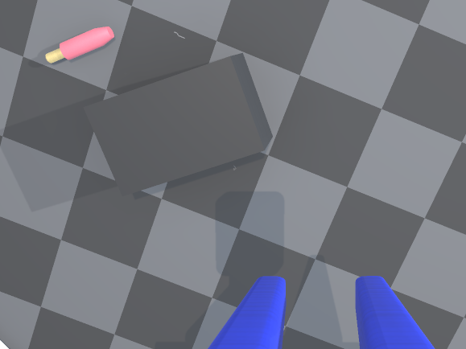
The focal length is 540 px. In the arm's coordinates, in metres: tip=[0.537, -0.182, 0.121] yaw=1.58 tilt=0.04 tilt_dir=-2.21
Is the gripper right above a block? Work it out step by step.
Block: pixel (181, 125)
Spot straight below the gripper: (328, 161)
Gap right in the picture ≈ -0.072 m
Gap up in the picture ≈ 0.028 m
Picture right, in the arm's axes = (cos(yaw), sin(yaw)) = (cos(1.58), sin(1.58)) = (-0.009, 1.000)
Picture up, in the arm's axes = (-sin(yaw), cos(yaw)) = (-1.000, -0.009)
Move = gap right * picture right + gap up * picture up = -0.072 * (-0.009, 1.000) + 0.028 * (-1.000, -0.009) = (-0.027, -0.072) m
Goal = tip + move = (0.537, -0.182) + (-0.027, -0.072) = (0.510, -0.254) m
Length of the move = sqrt((-0.027)^2 + (-0.072)^2) = 0.077 m
Lined up (within 0.02 m)? 0.077 >= 0.02, so no
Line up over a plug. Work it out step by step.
Plug: pixel (81, 44)
Spot straight below the gripper: (328, 161)
Gap right in the picture ≈ -0.130 m
Gap up in the picture ≈ 0.066 m
Picture right, in the arm's axes = (cos(yaw), sin(yaw)) = (cos(1.58), sin(1.58)) = (-0.009, 1.000)
Picture up, in the arm's axes = (-sin(yaw), cos(yaw)) = (-1.000, -0.009)
Move = gap right * picture right + gap up * picture up = -0.130 * (-0.009, 1.000) + 0.066 * (-1.000, -0.009) = (-0.065, -0.131) m
Goal = tip + move = (0.537, -0.182) + (-0.065, -0.131) = (0.472, -0.313) m
Length of the move = sqrt((-0.065)^2 + (-0.131)^2) = 0.146 m
Lined up to begin with (within 0.02 m)? 0.146 >= 0.02, so no
